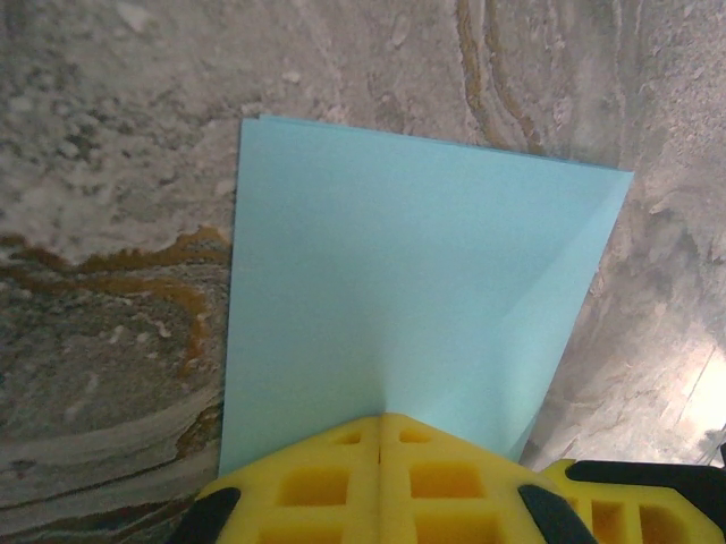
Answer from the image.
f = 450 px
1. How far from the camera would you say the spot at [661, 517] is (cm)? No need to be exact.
about 11 cm
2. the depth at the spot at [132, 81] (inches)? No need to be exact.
about 2 in
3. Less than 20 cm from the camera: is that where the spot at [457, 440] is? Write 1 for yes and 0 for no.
1
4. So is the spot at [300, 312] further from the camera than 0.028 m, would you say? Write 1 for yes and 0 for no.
1
